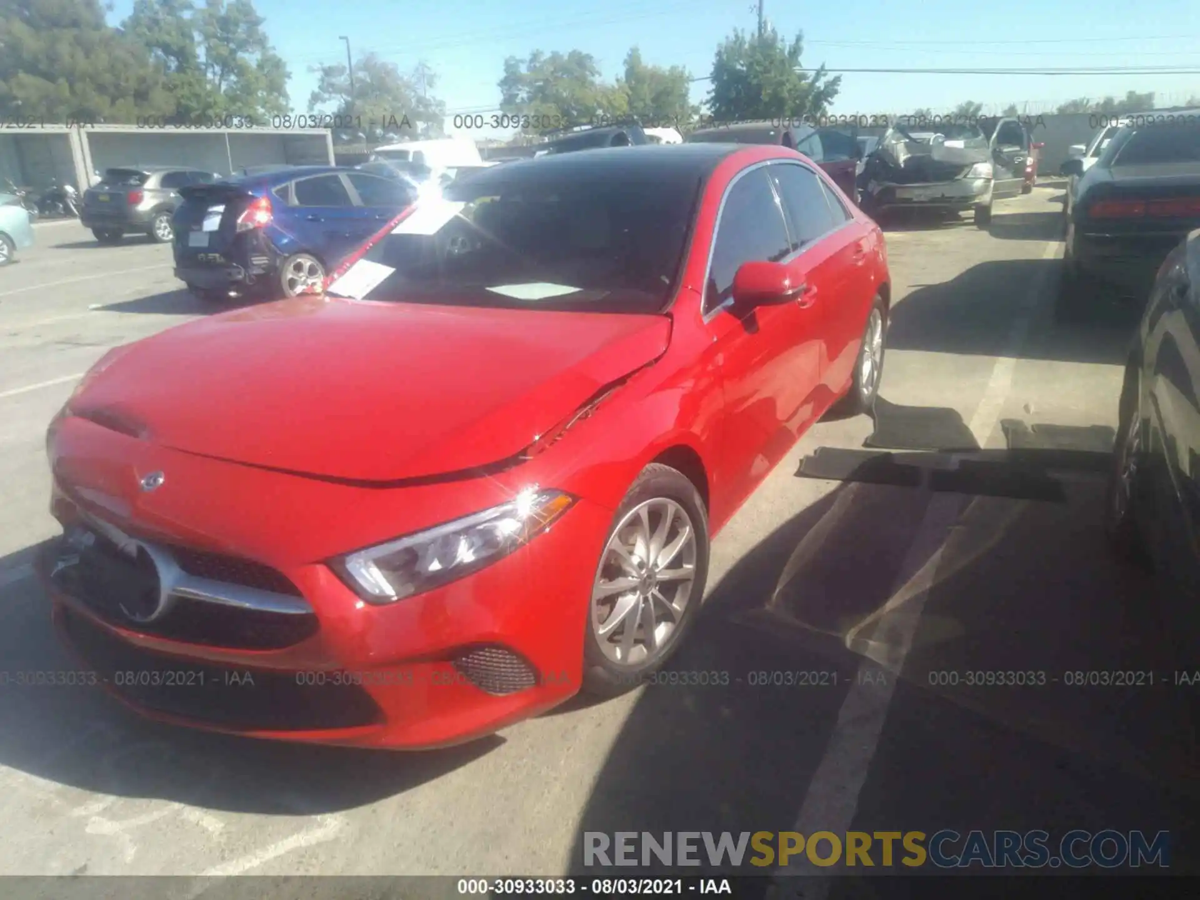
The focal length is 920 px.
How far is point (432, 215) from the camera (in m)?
3.992
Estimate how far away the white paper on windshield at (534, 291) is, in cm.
341.0
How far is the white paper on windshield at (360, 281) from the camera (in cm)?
380.3
